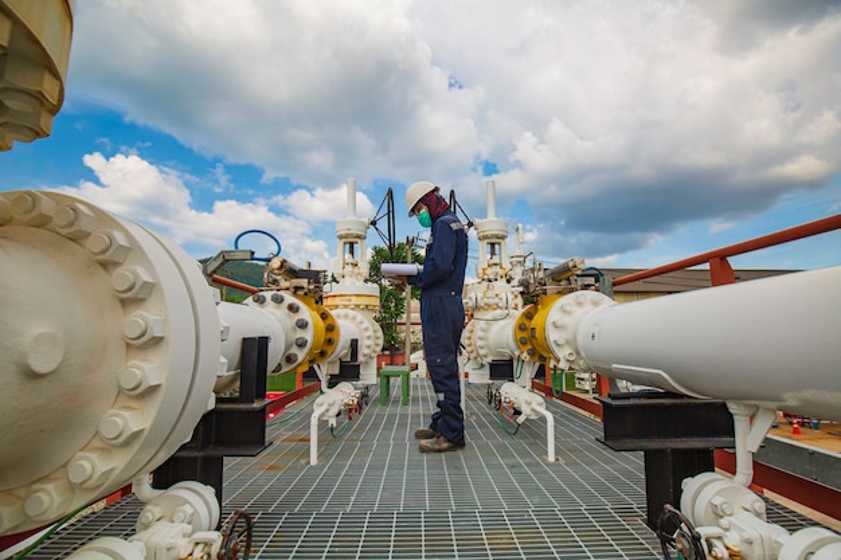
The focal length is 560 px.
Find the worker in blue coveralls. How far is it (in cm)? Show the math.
Pixel: (441, 313)
Opposite edges: (433, 184), (446, 450)
Span in the image = √((446 - 433)² + (450 - 184)²) = 266 px
Physical span ≈ 188.3 cm
Depth = focal length · physical span / span in the image = 560 · 188.3 / 266 = 396.4 cm
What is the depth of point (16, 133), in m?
1.17
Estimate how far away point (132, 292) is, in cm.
140.8
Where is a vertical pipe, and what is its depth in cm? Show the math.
Pixel: (742, 442)
Opposite edges: (740, 403), (746, 486)
Span in the image = √((746 - 740)² + (486 - 403)²) = 83 px
Physical span ≈ 28.5 cm
Depth = focal length · physical span / span in the image = 560 · 28.5 / 83 = 192.3 cm
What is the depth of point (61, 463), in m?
1.41
